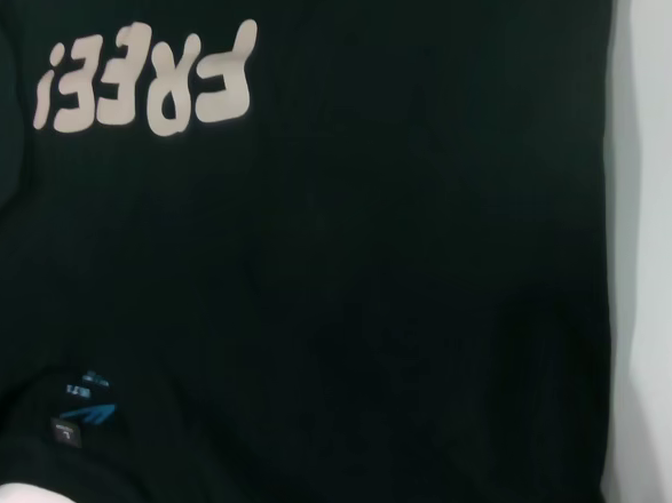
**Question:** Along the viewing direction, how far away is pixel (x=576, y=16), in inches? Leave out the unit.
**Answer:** 8.9

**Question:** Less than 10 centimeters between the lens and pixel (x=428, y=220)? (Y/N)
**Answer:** N

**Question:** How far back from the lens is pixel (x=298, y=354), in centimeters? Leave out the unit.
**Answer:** 27.0

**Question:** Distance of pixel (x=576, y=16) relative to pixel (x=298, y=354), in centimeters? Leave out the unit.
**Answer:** 15.5

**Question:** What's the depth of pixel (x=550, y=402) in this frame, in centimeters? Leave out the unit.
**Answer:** 21.3

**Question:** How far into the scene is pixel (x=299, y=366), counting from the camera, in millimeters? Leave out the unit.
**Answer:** 269

